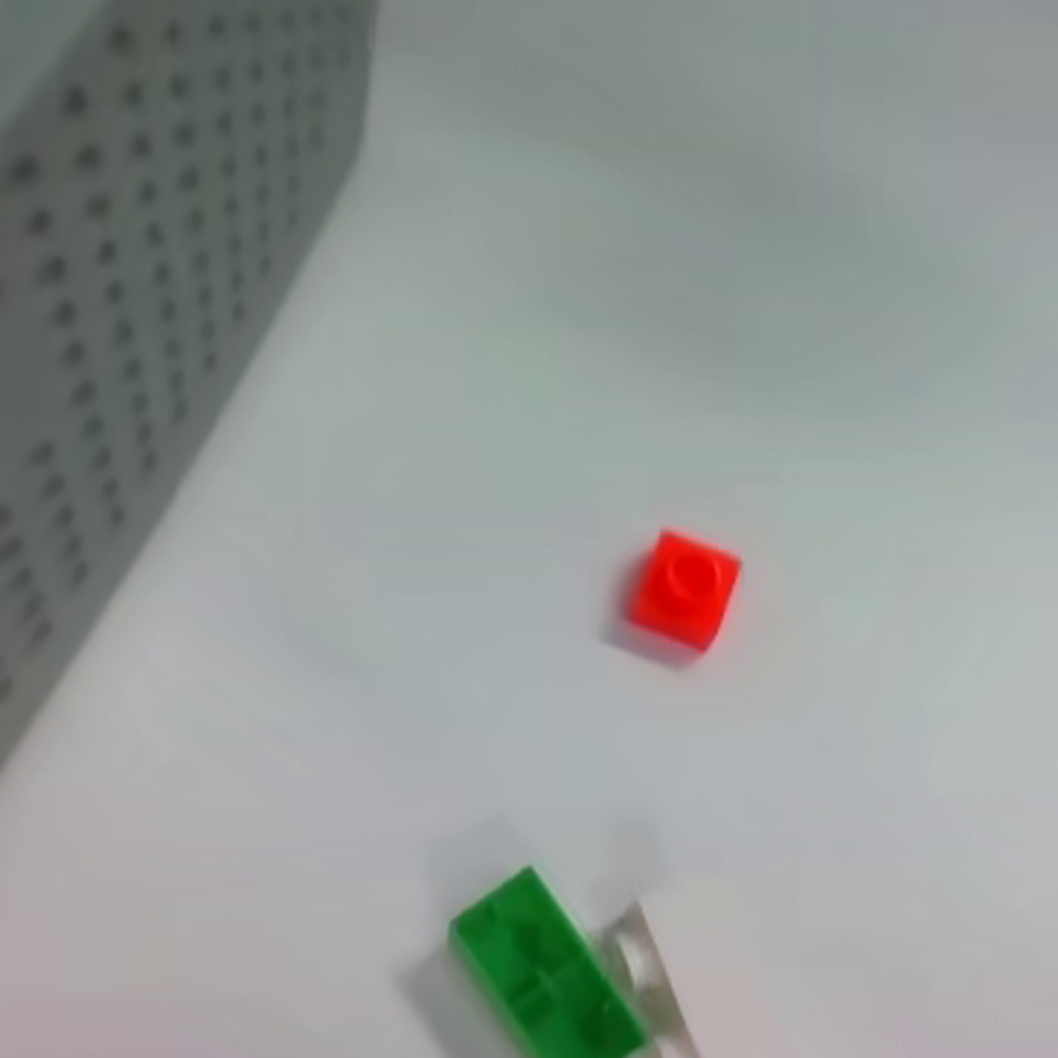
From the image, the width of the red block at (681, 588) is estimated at 1.7 cm.
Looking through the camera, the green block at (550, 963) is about 27.4 cm away.
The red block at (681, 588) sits 30.5 cm from the camera.
